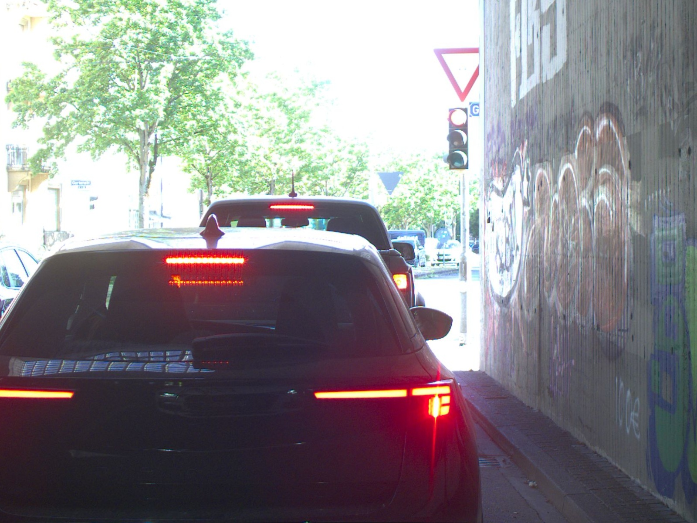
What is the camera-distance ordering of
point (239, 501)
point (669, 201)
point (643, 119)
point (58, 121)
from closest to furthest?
point (239, 501), point (669, 201), point (643, 119), point (58, 121)

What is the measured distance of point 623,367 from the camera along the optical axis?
9.20 m

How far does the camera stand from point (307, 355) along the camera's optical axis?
460 centimetres

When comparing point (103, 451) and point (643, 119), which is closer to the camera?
point (103, 451)

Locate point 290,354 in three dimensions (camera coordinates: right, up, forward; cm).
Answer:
(-17, -27, 442)

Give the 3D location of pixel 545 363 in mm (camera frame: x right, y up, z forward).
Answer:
(1613, -832, 12244)

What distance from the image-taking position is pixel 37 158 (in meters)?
63.8

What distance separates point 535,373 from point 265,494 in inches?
342

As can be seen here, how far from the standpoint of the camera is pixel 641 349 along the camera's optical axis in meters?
8.65

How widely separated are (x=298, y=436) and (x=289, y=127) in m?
64.9

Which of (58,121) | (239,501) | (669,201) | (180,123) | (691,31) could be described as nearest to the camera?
(239,501)

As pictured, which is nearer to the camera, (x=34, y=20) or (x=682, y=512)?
(x=682, y=512)

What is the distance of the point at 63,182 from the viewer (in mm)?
66417

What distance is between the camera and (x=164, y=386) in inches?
172

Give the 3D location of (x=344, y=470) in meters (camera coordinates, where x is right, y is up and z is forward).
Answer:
(-0.01, -0.61, 4.37)

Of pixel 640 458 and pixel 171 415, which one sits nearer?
pixel 171 415

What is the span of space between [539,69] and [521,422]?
3.04 metres

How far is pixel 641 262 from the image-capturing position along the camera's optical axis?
8676mm

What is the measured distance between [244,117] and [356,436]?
54152 mm

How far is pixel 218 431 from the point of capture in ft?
14.1

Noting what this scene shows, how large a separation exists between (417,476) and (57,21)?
6191 cm

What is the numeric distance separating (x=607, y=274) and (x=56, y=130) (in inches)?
2274

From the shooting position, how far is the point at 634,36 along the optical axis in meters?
8.85
